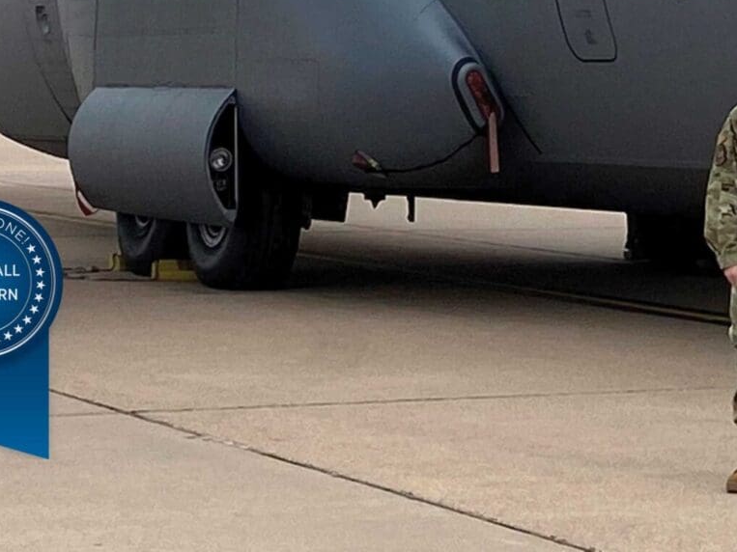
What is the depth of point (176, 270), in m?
15.078
